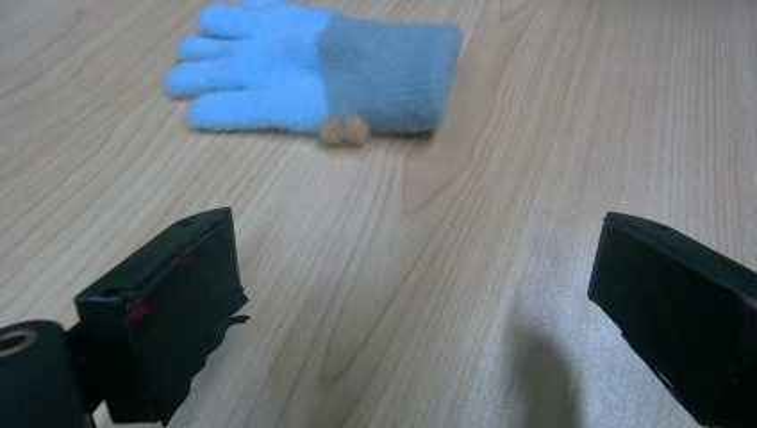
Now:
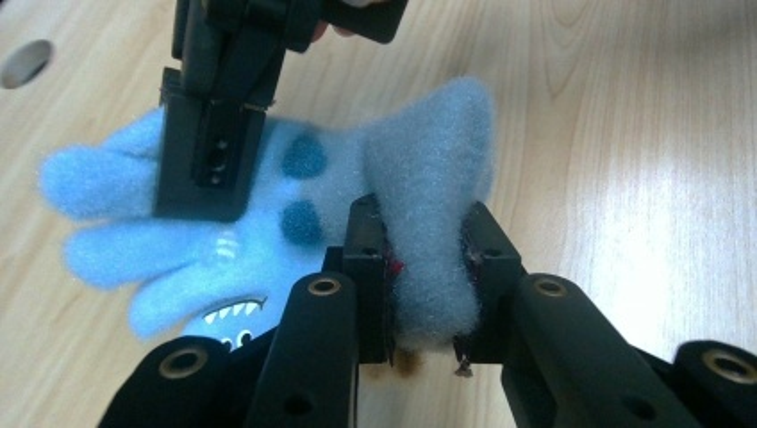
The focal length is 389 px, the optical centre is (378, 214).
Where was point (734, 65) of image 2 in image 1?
[664, 24]
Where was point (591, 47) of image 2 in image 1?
out of view
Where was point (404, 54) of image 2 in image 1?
out of view
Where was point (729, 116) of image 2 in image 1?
[655, 56]
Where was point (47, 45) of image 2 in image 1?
out of view
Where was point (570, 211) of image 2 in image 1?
[498, 98]
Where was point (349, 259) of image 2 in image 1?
on the gripper
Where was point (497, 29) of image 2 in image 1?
out of view
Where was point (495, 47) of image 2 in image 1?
out of view
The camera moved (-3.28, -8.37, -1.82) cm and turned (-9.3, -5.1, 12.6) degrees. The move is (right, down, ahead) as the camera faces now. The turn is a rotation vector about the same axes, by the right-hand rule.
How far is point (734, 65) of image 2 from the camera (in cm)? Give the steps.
Same point in image 1: (664, 24)
Lens distortion: small
Corrected for the turn = (664, 24) rotated by (9.3, 5.1, -12.6) degrees = (694, -157)
Disparity in y = -157 − 65 = -222 px
Pixels from centre = -157 − 214 = -371 px
Depth = (focal length × move down − pixels from centre × move ahead) / disparity = (389 × (-8.37) − (-371) × (-1.82)) / (-222) = (-3255.93 − 675.22) / (-222) = -3931.15 / (-222) = 17.7 cm
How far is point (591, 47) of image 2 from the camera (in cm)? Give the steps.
Same point in image 1: out of view, so can't triangulate
Estimated depth ≈ 19.5 cm
